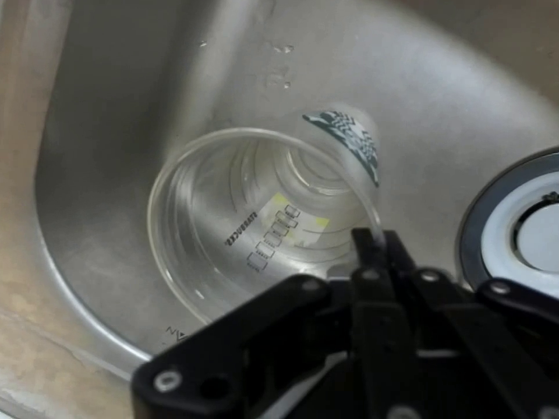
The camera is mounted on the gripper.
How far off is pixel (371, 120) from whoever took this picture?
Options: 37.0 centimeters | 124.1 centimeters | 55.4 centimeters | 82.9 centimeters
37.0 centimeters
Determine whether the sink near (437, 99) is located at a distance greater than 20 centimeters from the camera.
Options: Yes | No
Yes
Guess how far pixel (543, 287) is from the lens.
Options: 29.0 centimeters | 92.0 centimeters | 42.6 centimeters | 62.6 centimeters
42.6 centimeters
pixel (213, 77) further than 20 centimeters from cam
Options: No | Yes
Yes
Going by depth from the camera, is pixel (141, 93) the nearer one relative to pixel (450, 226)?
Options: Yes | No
Yes
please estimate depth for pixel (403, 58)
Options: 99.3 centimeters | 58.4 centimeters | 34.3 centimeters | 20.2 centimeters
34.3 centimeters
